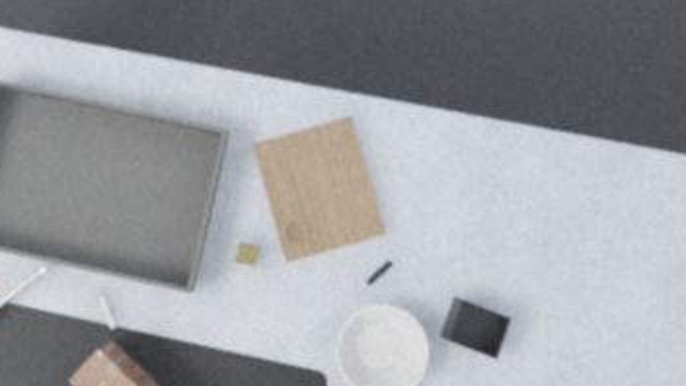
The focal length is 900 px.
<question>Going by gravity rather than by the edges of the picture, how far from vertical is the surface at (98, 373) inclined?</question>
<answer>90°</answer>
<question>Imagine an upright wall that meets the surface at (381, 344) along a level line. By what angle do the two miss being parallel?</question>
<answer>90°</answer>
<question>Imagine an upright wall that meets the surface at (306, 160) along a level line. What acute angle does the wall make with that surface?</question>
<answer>90°</answer>
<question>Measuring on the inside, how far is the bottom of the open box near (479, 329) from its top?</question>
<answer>4.6 centimetres</answer>
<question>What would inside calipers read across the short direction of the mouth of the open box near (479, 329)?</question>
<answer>5.0 centimetres</answer>
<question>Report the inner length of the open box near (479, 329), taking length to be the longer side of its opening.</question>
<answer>6.1 centimetres</answer>
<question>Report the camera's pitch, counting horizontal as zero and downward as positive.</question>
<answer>85°</answer>
